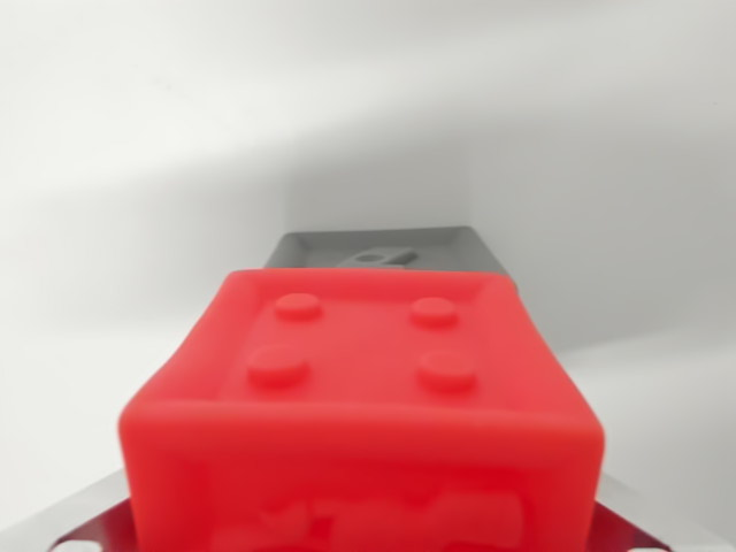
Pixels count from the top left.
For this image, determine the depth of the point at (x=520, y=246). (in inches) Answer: Around 6.5 in
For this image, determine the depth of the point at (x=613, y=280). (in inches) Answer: Around 6.6 in
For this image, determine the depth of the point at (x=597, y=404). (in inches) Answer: Around 7.1 in
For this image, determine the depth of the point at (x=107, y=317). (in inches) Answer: Around 6.8 in
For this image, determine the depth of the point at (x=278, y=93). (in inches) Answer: Around 6.1 in
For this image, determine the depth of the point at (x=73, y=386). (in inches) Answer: Around 7.1 in
